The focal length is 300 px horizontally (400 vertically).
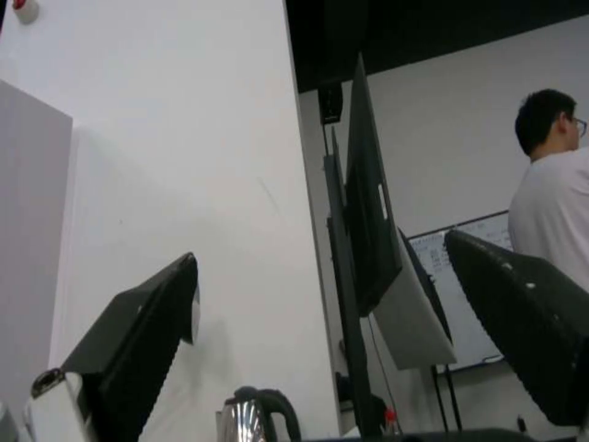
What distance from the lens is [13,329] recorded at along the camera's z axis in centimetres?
84.2

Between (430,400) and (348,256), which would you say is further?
(430,400)

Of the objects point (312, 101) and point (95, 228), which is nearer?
point (95, 228)

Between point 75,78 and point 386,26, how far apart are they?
11.294ft

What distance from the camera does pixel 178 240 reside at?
98.3 centimetres

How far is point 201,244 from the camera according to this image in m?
0.970

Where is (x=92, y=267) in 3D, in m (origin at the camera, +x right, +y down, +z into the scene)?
(-0.677, 0.113, 0.992)

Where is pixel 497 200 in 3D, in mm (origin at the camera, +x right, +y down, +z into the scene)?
(2155, -179, 3153)

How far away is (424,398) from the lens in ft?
8.625

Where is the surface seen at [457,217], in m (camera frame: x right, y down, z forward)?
(1.732, -0.047, 3.175)

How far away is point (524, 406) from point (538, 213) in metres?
2.084

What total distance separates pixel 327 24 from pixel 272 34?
2.301 metres

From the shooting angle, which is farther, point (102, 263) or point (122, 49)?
point (122, 49)

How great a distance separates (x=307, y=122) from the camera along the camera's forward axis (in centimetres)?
362.2

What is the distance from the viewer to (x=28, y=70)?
1.238 meters

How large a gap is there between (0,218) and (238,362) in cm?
75.1

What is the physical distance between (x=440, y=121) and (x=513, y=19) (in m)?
1.333

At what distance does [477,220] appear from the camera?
2764 millimetres

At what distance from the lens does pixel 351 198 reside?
1.127 metres

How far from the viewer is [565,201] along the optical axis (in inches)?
40.22

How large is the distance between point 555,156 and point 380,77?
2.853 meters

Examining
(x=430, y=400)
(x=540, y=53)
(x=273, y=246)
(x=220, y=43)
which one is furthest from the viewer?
(x=540, y=53)

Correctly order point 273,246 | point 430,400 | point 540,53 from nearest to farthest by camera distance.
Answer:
point 273,246 → point 430,400 → point 540,53
